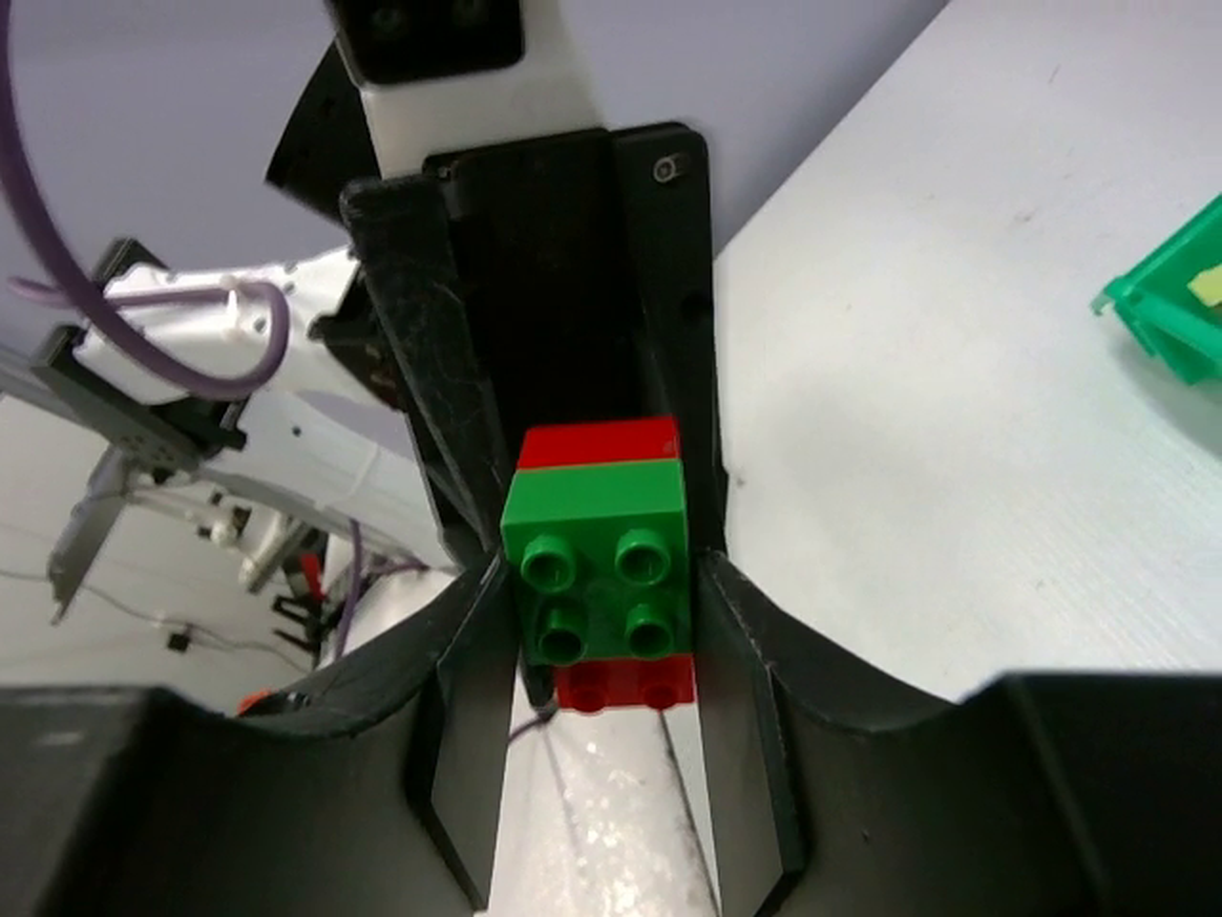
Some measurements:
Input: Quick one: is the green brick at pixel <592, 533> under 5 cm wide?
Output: Yes.
